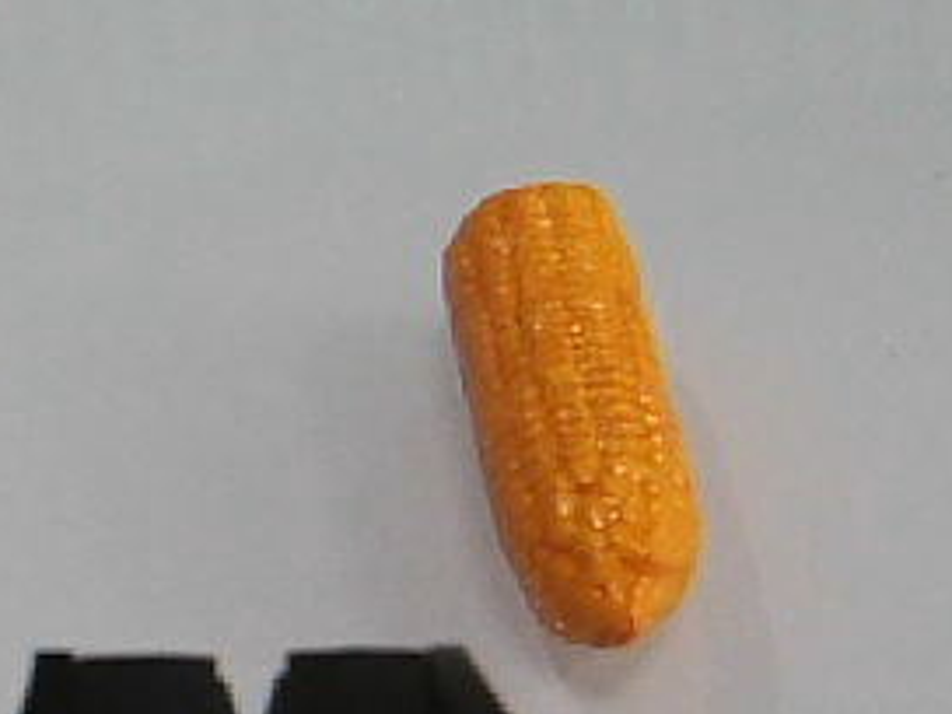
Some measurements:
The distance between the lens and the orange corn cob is 13 inches.
